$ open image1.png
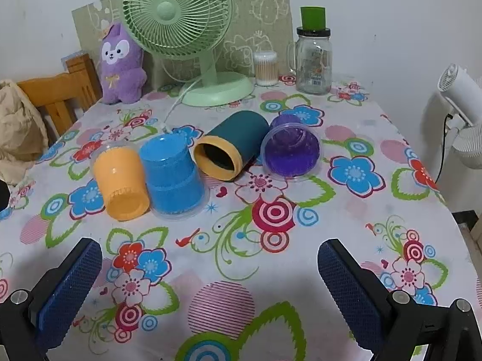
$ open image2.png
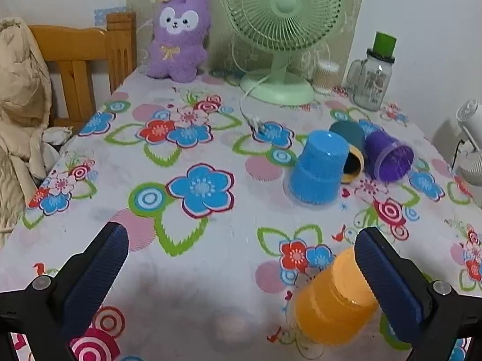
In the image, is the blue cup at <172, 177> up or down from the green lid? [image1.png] Down.
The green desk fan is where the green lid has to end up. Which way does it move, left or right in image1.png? Left.
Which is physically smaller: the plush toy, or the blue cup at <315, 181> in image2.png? The blue cup.
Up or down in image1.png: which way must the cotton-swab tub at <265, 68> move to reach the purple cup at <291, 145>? Down.
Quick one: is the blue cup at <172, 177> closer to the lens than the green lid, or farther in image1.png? Closer.
